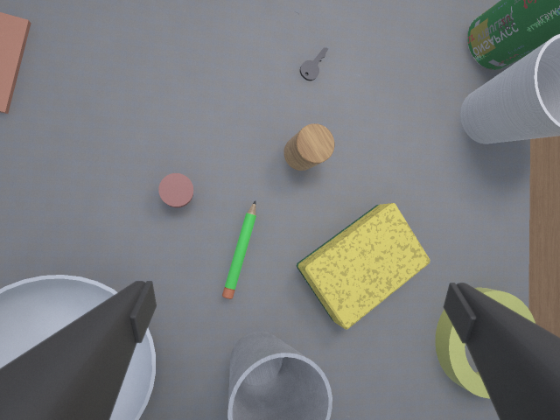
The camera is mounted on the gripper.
The distance between the camera and the pen at (x=240, y=253) comes out to 14.8 inches.
Seen from the camera, the cup at (x=275, y=382) lies at a depth of 14.8 inches.
The distance from the camera to the spot at pixel (x=382, y=414) is 16.2 inches.
The distance separating the key at (x=312, y=66) and the cylinder at (x=176, y=190) is roughly 7.5 inches.
Measured in 3D, the distance from the spot at pixel (x=319, y=346) to the bowl at (x=26, y=326) is 10.5 inches.
